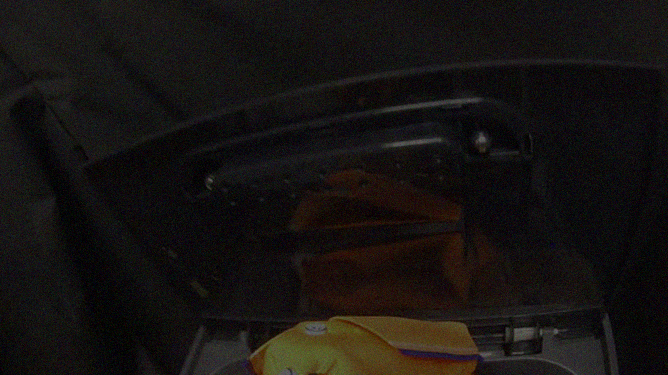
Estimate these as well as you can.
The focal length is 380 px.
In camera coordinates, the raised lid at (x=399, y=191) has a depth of 22 centimetres.
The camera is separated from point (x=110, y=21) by 54 centimetres.
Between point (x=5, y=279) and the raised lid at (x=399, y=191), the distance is 70 centimetres.
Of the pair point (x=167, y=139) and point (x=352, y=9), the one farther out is point (x=352, y=9).
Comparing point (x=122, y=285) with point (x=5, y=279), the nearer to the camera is point (x=5, y=279).
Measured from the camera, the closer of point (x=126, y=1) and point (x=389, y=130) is point (x=389, y=130).
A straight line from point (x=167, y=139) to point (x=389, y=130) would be 13 centimetres long.
